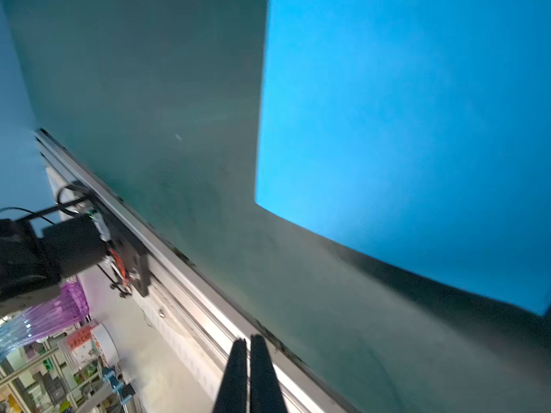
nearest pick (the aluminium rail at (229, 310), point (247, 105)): Point (247, 105).
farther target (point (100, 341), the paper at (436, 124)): Point (100, 341).
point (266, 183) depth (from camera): 4.8 in.
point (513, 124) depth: 2.8 in.
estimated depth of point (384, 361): 4.8 in.
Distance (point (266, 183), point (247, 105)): 1.3 in.
